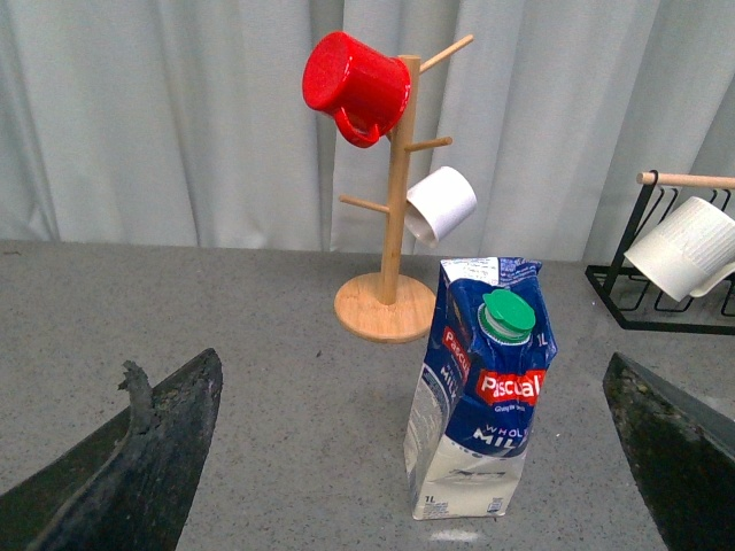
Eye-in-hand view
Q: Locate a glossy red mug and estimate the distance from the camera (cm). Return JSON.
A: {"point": [354, 83], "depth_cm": 36.9}
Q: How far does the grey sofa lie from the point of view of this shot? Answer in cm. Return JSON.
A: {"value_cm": null}
